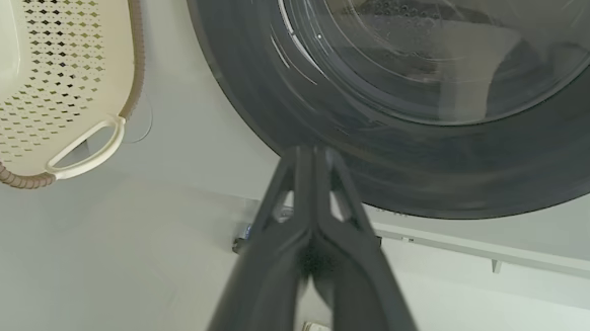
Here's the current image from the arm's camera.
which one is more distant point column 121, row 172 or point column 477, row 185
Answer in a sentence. When point column 121, row 172 and point column 477, row 185 are compared by camera distance, the farther is point column 121, row 172.
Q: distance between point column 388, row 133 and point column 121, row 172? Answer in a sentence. A straight line from point column 388, row 133 to point column 121, row 172 would be 334 mm long.
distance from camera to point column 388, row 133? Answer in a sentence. Point column 388, row 133 has a depth from the camera of 493 mm.
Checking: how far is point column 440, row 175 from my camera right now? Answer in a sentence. The image puts point column 440, row 175 at a depth of 481 mm.
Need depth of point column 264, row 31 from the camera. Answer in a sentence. The distance from the camera to point column 264, row 31 comes out to 467 mm.
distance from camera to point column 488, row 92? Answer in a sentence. The estimated depth of point column 488, row 92 from the camera is 461 mm.
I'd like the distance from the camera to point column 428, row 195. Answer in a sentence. Looking through the camera, point column 428, row 195 is about 490 mm away.
